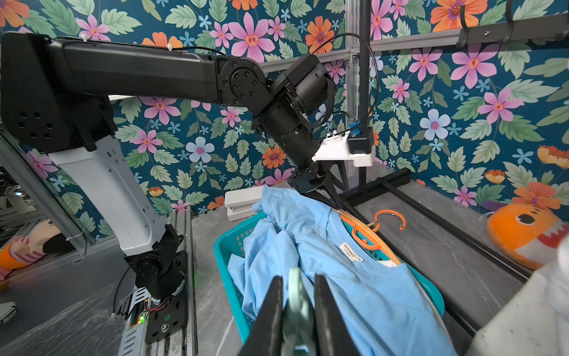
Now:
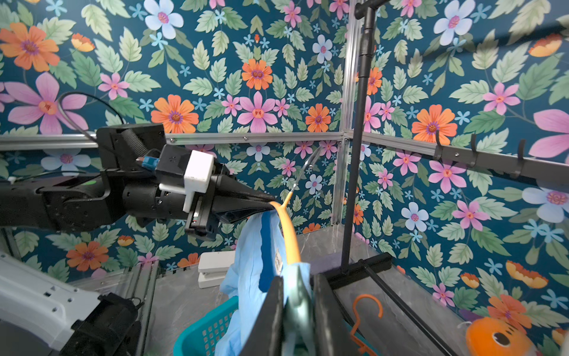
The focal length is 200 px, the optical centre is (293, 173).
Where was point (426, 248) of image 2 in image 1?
[448, 155]
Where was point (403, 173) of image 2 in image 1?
[421, 79]
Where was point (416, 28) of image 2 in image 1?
out of view
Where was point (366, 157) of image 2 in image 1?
[378, 71]
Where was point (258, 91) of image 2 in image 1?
[247, 11]
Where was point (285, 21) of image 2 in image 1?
out of view
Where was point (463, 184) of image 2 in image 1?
[493, 71]
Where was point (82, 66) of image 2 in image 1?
[54, 12]
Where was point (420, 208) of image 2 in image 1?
[440, 114]
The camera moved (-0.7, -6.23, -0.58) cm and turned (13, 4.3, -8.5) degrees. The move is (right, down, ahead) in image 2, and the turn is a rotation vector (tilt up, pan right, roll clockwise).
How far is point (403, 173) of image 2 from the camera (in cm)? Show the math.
Same point in image 1: (421, 79)
Lens distortion: small, but non-square pixels can throw off triangulation
Depth by eye ≈ 63.9 cm
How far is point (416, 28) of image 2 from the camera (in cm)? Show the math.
Same point in image 1: out of view, so can't triangulate
Depth by eye ≈ 55.8 cm
